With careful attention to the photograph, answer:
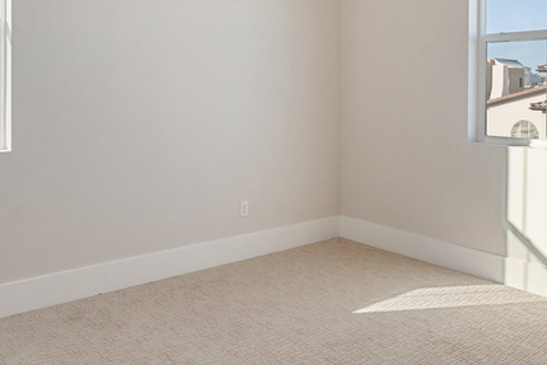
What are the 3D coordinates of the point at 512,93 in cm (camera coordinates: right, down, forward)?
(169, -63, 376)

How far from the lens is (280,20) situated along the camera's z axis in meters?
4.61

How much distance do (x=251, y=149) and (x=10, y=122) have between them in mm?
1718

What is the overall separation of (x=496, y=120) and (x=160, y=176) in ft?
7.98

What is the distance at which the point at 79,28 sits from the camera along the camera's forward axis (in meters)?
3.70

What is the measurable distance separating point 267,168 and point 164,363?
6.65ft

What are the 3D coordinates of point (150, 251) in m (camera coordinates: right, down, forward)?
(-0.81, 0.43, 4.21)

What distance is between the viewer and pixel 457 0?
3.91m

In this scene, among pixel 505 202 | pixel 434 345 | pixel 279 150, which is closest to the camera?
pixel 434 345

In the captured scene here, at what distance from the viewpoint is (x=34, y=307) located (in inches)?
149

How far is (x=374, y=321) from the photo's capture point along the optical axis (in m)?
3.38

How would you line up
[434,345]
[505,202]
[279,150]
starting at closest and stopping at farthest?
[434,345], [505,202], [279,150]

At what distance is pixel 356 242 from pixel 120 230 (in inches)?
79.4

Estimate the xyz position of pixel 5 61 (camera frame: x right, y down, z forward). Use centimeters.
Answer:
(-156, -75, 354)

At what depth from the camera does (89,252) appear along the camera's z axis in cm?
396

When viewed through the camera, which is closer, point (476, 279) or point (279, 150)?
point (476, 279)

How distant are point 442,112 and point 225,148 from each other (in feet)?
5.53

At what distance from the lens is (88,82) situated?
3.79m

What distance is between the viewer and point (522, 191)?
3.66 m

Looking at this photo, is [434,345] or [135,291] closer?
[434,345]

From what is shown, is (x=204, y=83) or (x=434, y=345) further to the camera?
(x=204, y=83)

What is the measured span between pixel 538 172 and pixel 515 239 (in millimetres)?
503

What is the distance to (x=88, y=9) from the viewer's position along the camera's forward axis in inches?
146
